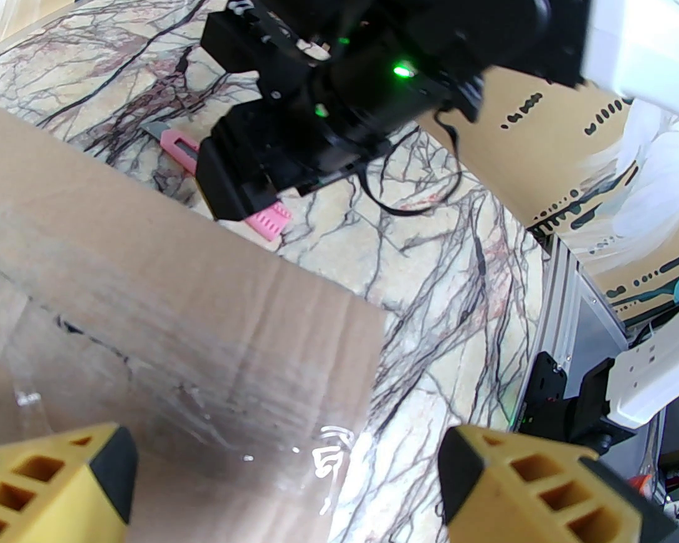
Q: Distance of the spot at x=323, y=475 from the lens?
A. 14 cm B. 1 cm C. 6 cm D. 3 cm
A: A
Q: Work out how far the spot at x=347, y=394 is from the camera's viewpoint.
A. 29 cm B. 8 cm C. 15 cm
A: C
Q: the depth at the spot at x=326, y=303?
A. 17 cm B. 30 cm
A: A
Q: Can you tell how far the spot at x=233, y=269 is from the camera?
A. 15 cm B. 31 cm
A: A
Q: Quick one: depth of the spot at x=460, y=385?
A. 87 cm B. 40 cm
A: B
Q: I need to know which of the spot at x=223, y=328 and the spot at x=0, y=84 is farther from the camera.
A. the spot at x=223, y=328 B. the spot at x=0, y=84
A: B
